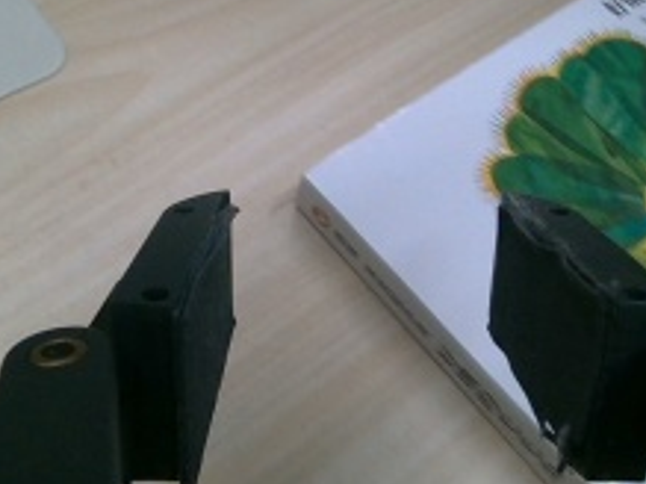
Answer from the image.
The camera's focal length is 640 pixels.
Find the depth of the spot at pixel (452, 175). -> 0.170 meters
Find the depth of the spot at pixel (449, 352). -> 0.158 meters
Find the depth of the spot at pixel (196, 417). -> 0.078 meters
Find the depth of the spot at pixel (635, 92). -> 0.193 meters
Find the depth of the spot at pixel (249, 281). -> 0.165 meters
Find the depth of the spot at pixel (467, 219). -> 0.165 meters
